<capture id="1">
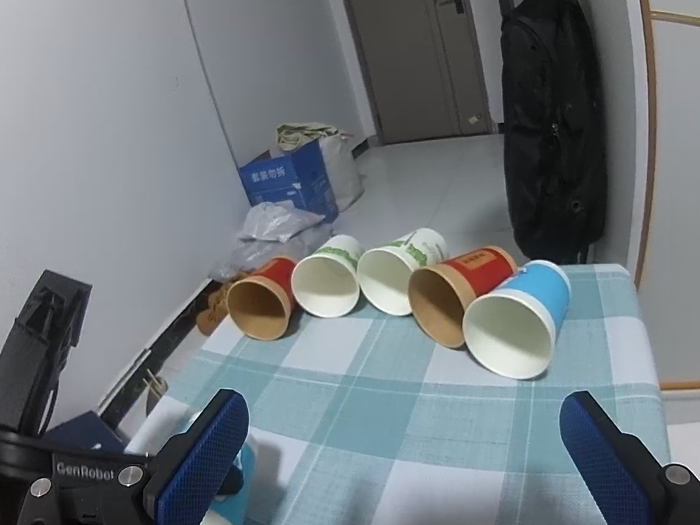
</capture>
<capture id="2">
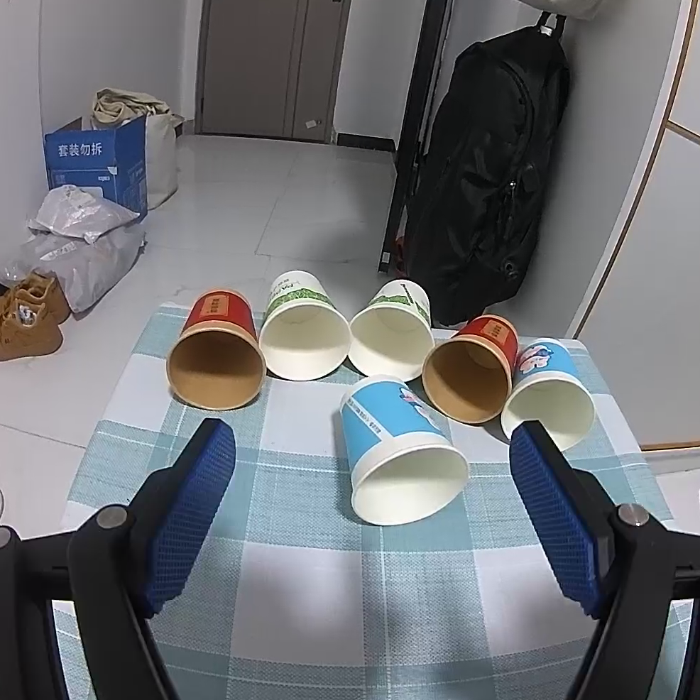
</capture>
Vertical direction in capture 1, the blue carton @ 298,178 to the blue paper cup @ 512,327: down.
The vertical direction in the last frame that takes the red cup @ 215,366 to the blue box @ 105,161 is up.
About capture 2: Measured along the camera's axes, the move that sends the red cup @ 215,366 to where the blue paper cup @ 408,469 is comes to 14.7 cm to the right, 6.0 cm down and 5.8 cm back.
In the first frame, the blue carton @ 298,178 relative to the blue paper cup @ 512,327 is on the left.
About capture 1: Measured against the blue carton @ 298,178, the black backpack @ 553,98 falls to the right in the image.
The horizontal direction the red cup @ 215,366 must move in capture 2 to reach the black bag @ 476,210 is right.
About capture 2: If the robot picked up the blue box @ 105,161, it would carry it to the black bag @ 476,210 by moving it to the right in the frame.
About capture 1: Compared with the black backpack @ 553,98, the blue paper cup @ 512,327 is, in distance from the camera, closer.
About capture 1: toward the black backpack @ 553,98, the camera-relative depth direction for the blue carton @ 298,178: closer
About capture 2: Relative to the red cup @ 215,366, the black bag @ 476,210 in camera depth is farther.
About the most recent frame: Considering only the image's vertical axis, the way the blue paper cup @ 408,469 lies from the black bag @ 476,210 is down.
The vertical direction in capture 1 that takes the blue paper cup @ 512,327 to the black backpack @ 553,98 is up.
